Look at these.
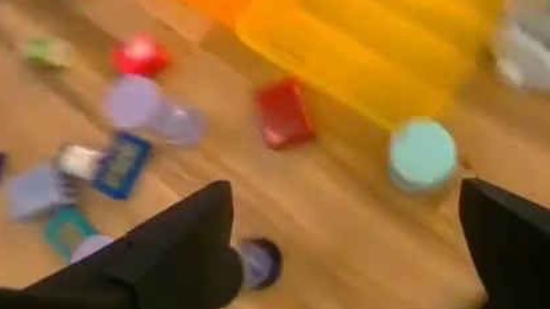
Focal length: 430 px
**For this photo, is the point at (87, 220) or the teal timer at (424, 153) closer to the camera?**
The teal timer at (424, 153)

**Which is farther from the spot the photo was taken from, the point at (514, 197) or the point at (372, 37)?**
The point at (372, 37)

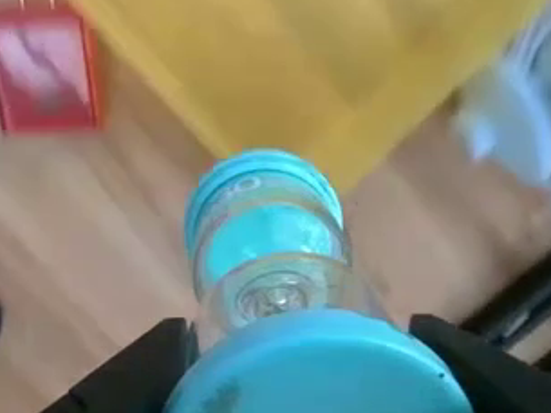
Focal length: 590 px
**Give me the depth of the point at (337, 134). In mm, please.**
307 millimetres

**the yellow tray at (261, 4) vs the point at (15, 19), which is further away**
The yellow tray at (261, 4)

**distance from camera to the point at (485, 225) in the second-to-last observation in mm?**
91 millimetres

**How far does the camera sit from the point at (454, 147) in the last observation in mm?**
326 millimetres

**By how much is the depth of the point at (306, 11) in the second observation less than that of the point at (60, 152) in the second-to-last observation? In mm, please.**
177 millimetres

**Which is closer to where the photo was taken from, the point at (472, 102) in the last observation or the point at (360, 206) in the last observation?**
The point at (472, 102) in the last observation

